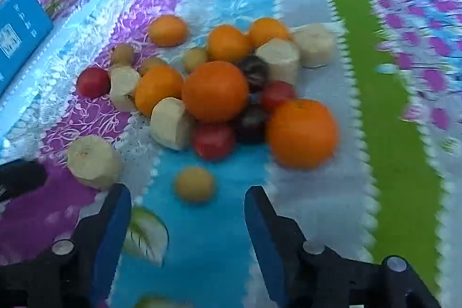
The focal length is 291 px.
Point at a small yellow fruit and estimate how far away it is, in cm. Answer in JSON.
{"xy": [194, 183], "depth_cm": 16.2}
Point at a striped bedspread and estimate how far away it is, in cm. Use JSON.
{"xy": [354, 2], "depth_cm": 24.1}
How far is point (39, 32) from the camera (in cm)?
36.9
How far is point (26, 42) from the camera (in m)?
0.348
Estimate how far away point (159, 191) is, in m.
0.178
